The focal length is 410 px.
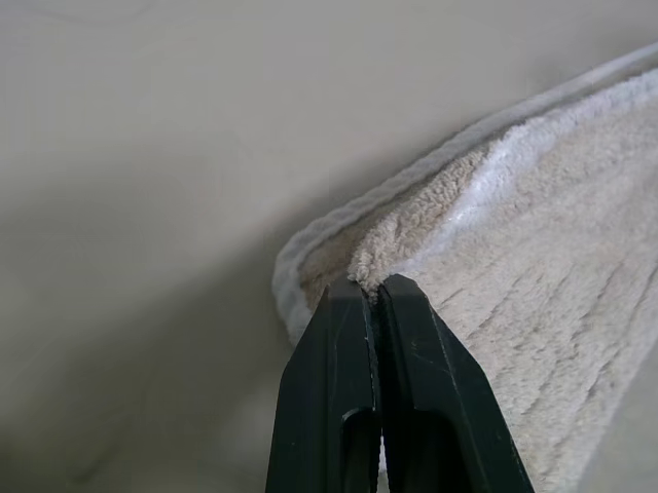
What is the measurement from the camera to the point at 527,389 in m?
0.12

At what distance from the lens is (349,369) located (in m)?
0.07

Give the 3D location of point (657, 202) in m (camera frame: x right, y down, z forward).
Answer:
(0.131, -0.018, 0.160)

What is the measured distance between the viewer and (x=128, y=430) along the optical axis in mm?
102

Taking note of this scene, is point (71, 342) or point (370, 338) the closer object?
point (370, 338)

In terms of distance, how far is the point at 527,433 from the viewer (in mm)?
111

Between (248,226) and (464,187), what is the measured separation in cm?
7.1

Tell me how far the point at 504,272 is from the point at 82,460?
127 millimetres

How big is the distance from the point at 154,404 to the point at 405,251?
77 millimetres

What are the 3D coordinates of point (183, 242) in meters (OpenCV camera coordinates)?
(-0.047, -0.002, 0.131)

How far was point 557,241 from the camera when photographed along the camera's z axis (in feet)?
0.46

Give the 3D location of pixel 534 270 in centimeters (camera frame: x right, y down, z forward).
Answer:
(6.8, 0.8, 13.4)

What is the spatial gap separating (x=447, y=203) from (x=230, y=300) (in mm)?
70

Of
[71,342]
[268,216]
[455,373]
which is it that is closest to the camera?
[455,373]

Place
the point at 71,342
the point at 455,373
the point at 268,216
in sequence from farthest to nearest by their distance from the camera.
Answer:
1. the point at 268,216
2. the point at 71,342
3. the point at 455,373

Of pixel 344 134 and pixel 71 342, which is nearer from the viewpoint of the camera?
pixel 71 342

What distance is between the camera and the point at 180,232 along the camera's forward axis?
0.13 meters

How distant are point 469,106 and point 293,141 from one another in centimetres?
9.1

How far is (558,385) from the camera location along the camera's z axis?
0.12 meters

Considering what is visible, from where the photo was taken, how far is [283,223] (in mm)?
141

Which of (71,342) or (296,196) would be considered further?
(296,196)

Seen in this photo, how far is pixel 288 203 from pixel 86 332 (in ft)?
0.24

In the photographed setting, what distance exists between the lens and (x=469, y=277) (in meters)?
0.12
